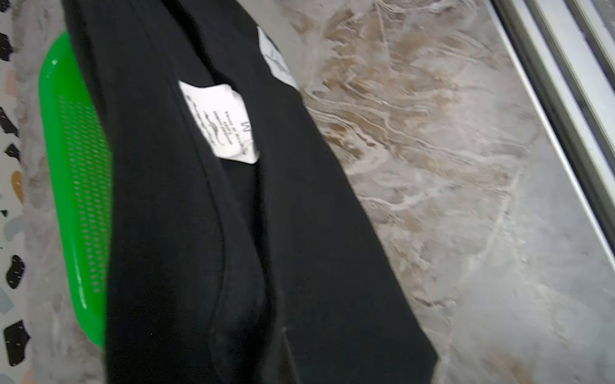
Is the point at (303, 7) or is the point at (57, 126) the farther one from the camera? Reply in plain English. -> From the camera's viewpoint, the farther of the point at (303, 7) and the point at (57, 126) is the point at (303, 7).
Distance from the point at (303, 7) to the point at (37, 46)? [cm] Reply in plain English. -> Measured point to point, the point at (37, 46) and the point at (303, 7) are 47.6 centimetres apart.
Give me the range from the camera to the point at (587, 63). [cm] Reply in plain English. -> From where the picture was taken, the point at (587, 63) is about 34.8 centimetres away.
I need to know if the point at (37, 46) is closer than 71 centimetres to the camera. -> yes
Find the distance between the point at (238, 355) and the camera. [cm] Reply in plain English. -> The camera depth at the point at (238, 355) is 7.6 centimetres.
